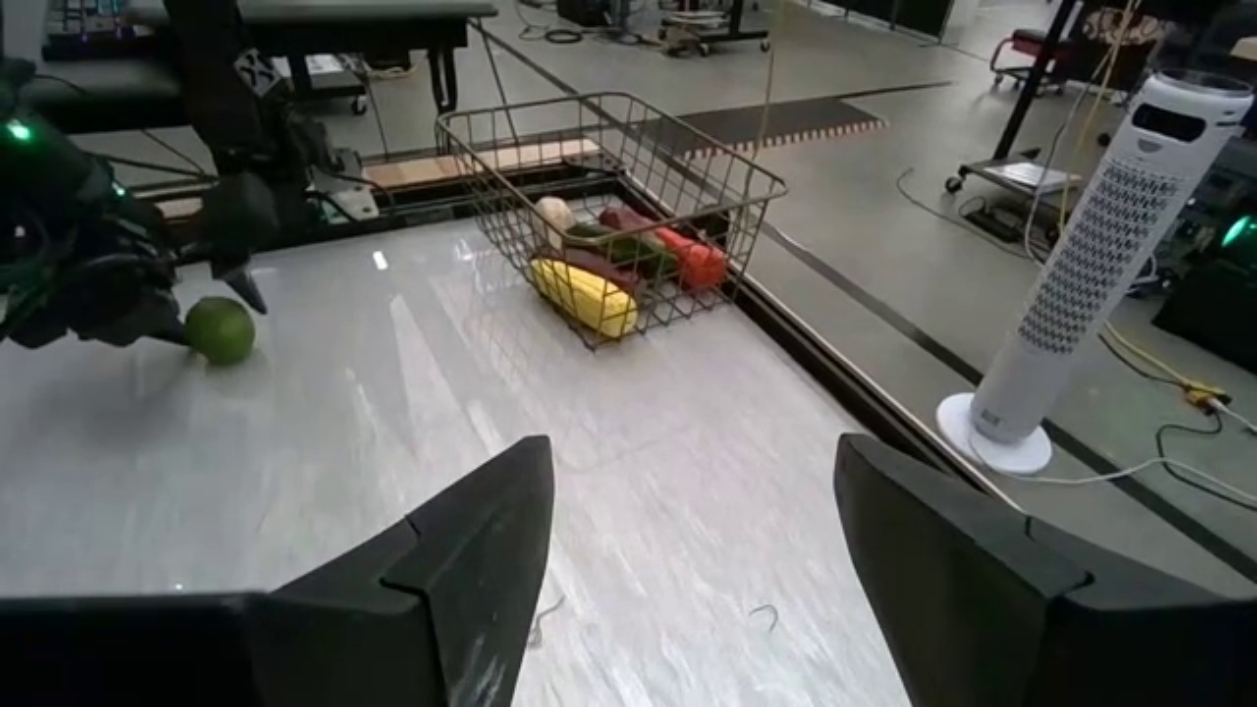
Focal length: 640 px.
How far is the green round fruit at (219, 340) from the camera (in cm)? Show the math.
True size ~ 5.2 cm
Opposite edges: (219, 297), (219, 364)
Size in pixels = 364 - 297 = 67 px
Depth = focal length * true size / size in pixels = 640 * 5.2 / 67 = 49.7 cm
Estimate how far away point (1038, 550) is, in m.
0.066
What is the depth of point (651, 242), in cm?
63.1
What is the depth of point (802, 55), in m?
4.666
